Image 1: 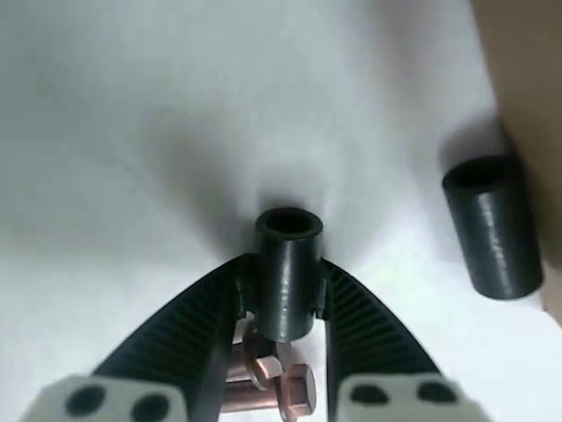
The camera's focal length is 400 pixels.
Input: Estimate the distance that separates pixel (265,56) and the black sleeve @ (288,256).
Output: About 2.4 in apart.
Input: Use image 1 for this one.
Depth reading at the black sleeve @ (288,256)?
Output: About 4.7 in from the camera.
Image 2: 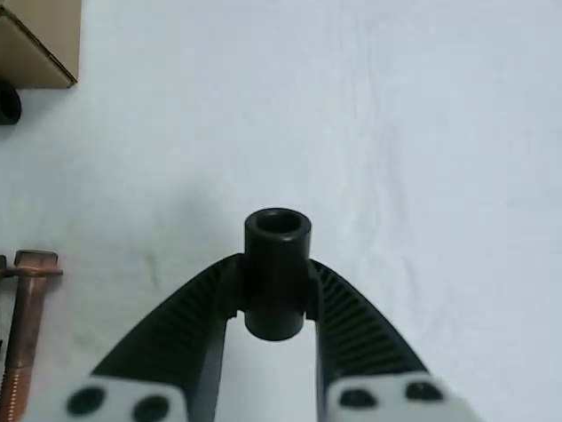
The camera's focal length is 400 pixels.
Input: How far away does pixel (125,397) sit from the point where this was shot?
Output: Close to 2.9 in.
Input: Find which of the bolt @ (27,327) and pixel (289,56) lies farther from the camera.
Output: Pixel (289,56), I'd say.
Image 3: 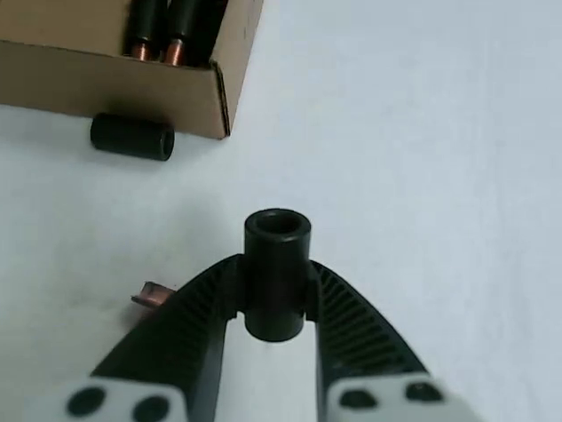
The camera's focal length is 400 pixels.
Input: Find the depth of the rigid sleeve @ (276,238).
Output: I'd say 4.5 in.
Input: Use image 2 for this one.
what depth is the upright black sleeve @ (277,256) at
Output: Estimated at 4.6 in.
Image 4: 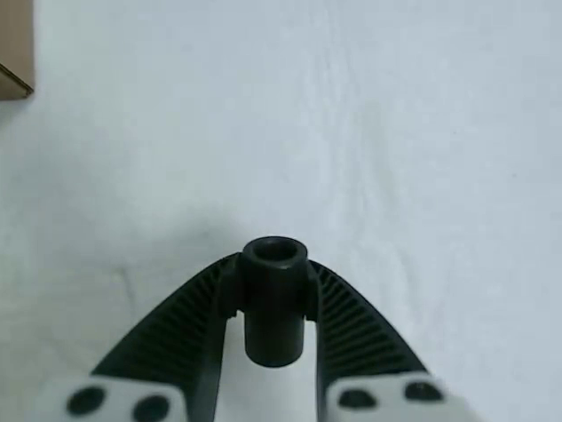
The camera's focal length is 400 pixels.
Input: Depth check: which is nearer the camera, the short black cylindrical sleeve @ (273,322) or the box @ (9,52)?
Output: The short black cylindrical sleeve, by the look of it.
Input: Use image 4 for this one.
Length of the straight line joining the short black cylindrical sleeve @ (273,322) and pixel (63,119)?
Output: Somewhere around 4.9 in.
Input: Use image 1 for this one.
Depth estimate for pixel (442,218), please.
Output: It's roughly 5.6 in from the lens.
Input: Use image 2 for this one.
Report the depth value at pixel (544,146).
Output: 7.1 in or so.
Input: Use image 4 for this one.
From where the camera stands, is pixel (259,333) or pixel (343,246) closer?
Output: Pixel (259,333) is closest.
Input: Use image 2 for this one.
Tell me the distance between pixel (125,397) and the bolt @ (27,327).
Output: Straight line: 4.5 in.
